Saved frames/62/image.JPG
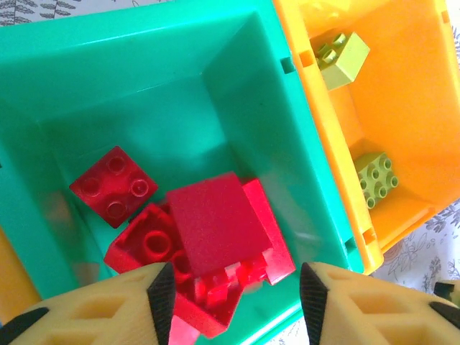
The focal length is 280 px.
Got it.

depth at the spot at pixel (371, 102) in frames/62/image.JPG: 22.2 cm
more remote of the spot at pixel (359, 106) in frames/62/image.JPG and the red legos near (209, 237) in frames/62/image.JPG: the spot at pixel (359, 106) in frames/62/image.JPG
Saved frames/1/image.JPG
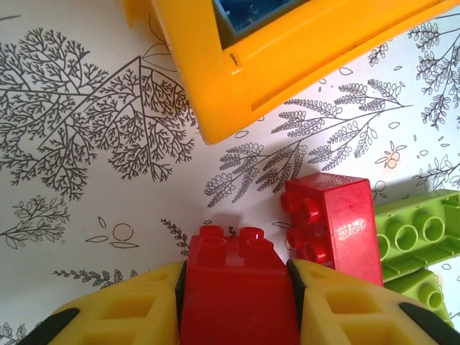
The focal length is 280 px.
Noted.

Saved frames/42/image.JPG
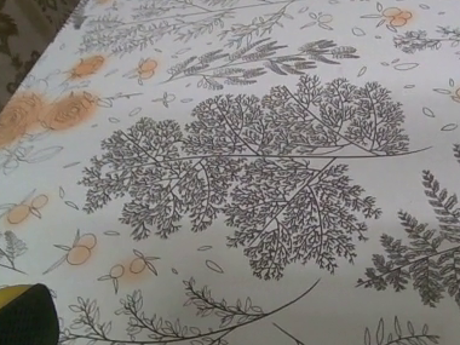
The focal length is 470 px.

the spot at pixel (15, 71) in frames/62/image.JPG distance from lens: 8.7 cm
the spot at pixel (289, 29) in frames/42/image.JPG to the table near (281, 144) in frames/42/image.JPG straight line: 8.5 cm
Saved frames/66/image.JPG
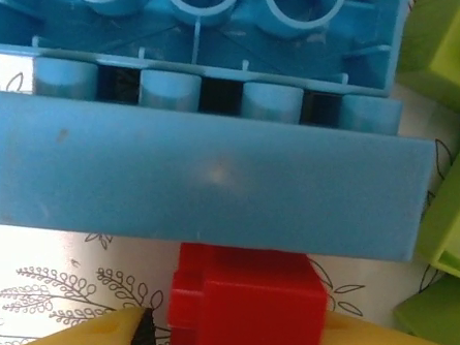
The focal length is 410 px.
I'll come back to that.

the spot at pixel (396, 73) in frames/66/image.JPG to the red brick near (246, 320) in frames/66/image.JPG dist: 5.7 cm
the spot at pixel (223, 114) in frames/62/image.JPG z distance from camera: 18.0 cm
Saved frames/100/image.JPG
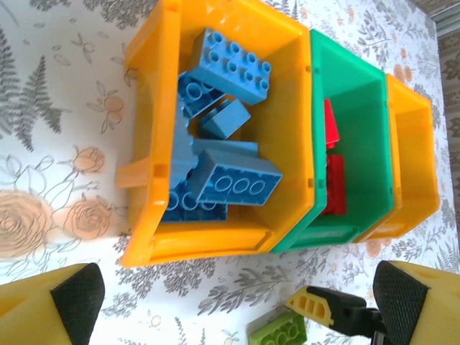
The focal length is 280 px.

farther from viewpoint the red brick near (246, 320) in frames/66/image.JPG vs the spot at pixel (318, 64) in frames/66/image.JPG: the spot at pixel (318, 64) in frames/66/image.JPG
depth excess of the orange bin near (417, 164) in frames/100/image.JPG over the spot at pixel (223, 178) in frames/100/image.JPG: 17.4 cm
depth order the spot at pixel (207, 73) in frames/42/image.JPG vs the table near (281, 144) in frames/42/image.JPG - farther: the spot at pixel (207, 73) in frames/42/image.JPG
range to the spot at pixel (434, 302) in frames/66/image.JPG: 9.5 cm
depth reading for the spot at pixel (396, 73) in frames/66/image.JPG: 8.2 cm
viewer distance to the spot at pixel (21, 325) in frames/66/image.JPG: 9.3 cm
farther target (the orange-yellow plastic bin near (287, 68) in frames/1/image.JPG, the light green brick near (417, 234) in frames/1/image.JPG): the light green brick
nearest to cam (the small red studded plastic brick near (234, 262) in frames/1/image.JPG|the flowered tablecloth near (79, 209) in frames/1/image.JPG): the small red studded plastic brick
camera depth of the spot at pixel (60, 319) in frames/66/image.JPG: 9.3 cm
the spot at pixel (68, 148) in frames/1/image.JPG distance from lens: 10.2 cm
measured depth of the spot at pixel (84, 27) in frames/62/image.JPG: 9.0 cm
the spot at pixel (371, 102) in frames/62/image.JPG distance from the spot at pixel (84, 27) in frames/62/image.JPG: 20.6 cm
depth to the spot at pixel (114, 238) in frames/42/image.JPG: 21.3 cm
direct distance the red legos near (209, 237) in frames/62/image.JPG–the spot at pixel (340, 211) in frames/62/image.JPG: 6.3 cm
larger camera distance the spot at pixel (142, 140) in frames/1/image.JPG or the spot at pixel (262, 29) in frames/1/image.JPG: the spot at pixel (142, 140) in frames/1/image.JPG
